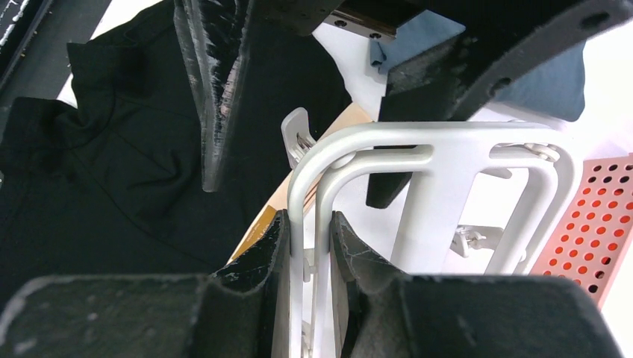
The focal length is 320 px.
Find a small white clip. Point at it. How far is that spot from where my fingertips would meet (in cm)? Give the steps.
Where the fingertips would meet: at (311, 216), depth ≈ 15.0 cm
Small white clip: at (299, 141), depth ≈ 16.3 cm
Ahead = object depth - fingertip depth = 16.3 - 15.0 = 1.3 cm
Right of the fingertips ≈ -0.6 cm
Down from the fingertips ≈ -3.6 cm
Total distance = √(ahead² + right² + down²) = √(1.3² + (-0.6)² + (-3.6)²) = 3.9 cm
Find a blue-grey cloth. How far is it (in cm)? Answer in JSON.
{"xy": [548, 91], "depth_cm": 32.6}
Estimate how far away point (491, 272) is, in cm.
17.9
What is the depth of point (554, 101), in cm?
33.2
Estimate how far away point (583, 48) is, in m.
0.355
